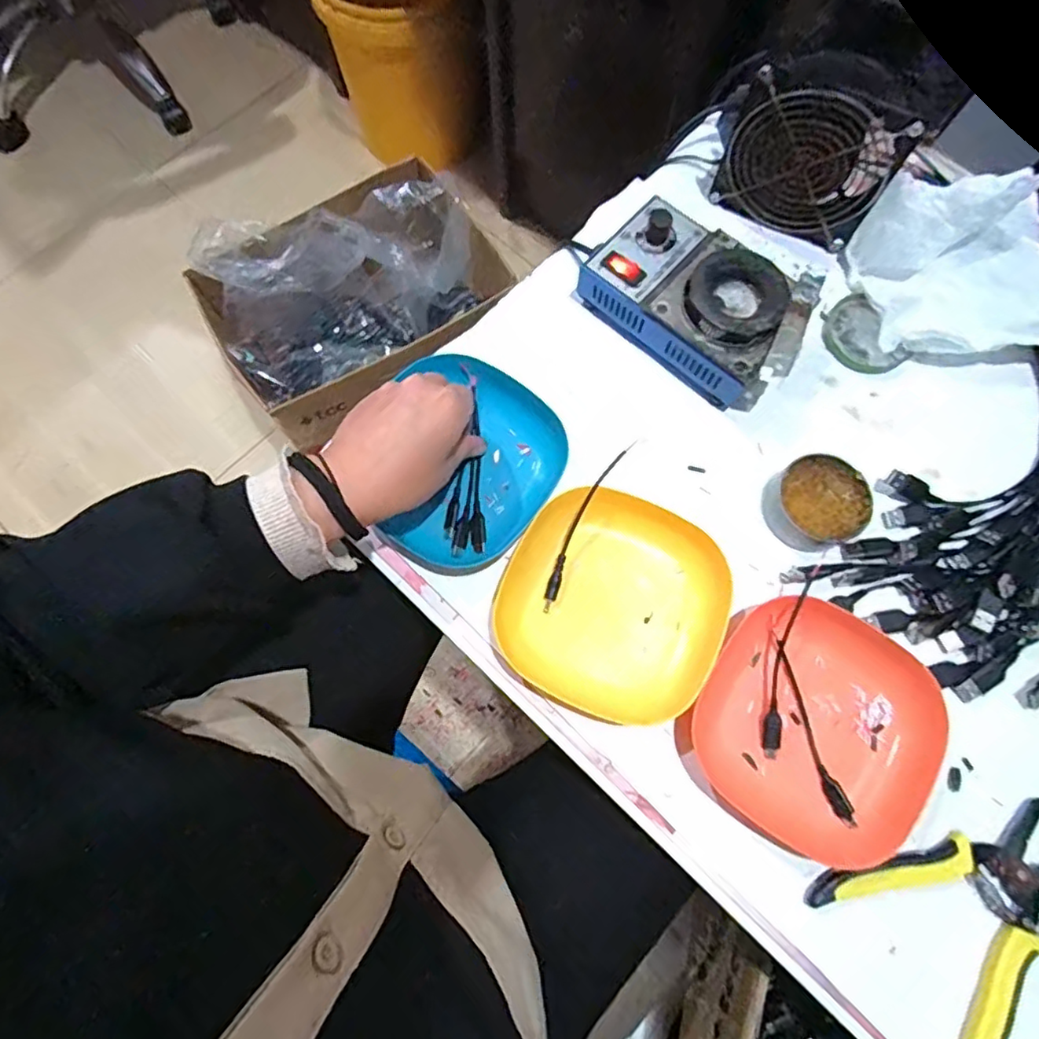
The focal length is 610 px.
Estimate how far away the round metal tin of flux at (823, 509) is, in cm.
42.7
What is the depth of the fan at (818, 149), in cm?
45.6
